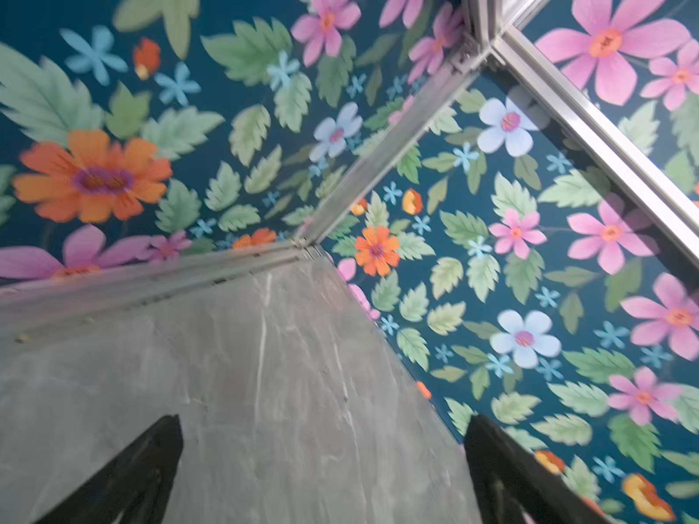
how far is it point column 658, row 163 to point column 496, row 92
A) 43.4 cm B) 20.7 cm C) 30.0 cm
B
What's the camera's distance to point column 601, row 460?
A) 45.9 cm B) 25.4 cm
A
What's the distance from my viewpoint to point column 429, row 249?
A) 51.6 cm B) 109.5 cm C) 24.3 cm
A
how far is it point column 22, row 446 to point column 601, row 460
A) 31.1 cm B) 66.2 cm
B
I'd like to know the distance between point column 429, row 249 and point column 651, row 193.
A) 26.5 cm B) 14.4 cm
A
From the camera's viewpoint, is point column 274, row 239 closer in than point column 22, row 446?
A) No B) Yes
A
